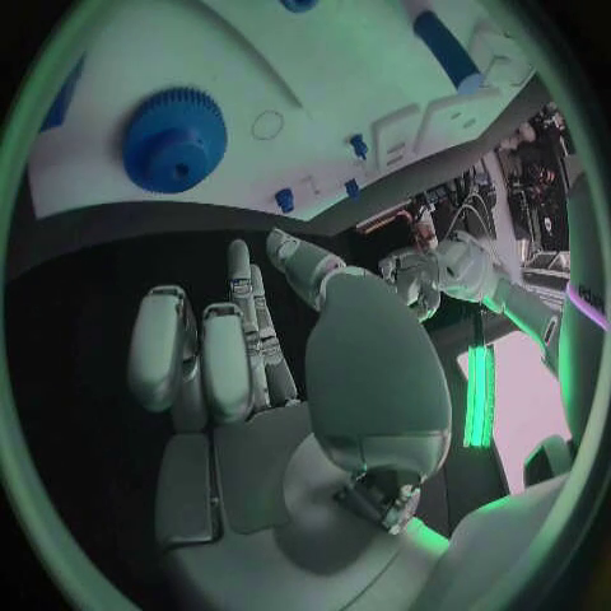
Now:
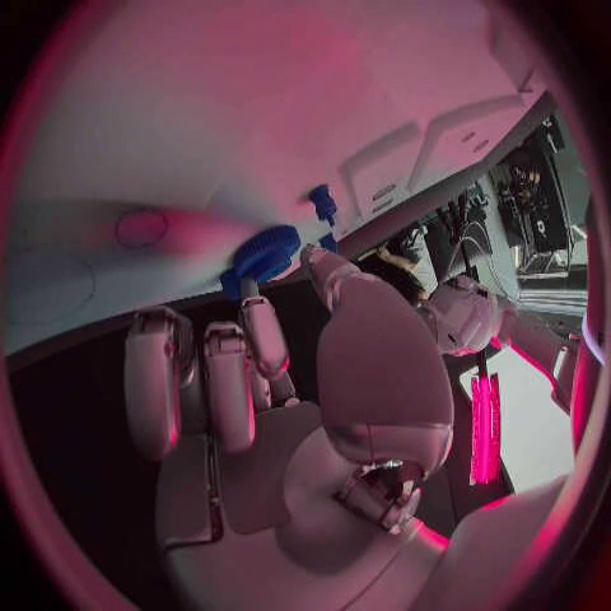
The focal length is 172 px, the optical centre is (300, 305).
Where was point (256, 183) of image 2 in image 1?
[328, 122]
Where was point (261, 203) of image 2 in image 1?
[325, 136]
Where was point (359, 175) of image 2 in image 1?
[382, 131]
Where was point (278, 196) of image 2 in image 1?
[334, 135]
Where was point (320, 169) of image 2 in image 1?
[360, 124]
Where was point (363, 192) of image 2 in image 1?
[382, 145]
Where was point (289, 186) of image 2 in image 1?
[342, 130]
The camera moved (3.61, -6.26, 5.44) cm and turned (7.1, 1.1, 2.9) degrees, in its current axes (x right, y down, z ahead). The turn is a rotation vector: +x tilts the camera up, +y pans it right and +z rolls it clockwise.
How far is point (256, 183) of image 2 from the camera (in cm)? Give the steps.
Match in image 1: (328, 122)
Lens distortion: too large to triangulate
Depth ≈ 7.3 cm
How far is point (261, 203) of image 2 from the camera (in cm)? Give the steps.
Match in image 1: (325, 136)
Lens distortion: too large to triangulate
Depth ≈ 8.9 cm
